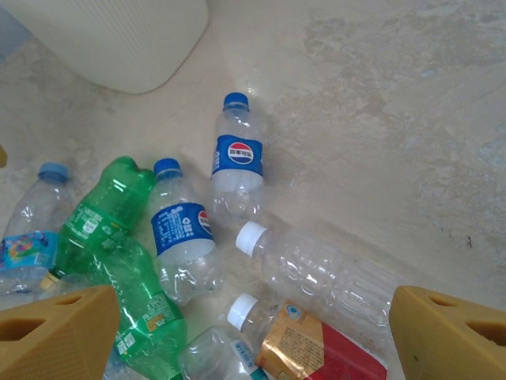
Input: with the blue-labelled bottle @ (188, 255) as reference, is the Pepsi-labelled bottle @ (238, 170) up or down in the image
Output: up
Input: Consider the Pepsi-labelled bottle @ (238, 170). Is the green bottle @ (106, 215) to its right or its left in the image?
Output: left
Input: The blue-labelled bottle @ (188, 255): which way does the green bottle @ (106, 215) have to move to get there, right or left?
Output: right
